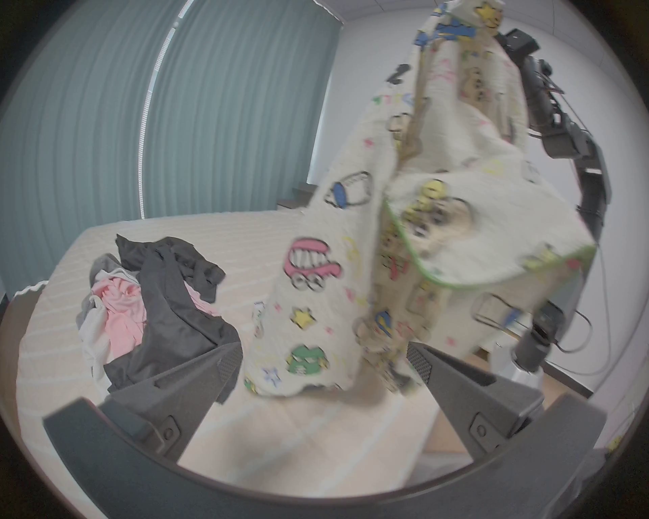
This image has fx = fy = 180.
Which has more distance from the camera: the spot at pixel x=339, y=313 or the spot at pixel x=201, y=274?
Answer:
The spot at pixel x=201, y=274
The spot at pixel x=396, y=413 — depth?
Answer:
22.3 cm
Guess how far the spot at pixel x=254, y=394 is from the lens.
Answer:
22.3 cm
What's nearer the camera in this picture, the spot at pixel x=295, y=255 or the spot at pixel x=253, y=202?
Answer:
The spot at pixel x=295, y=255
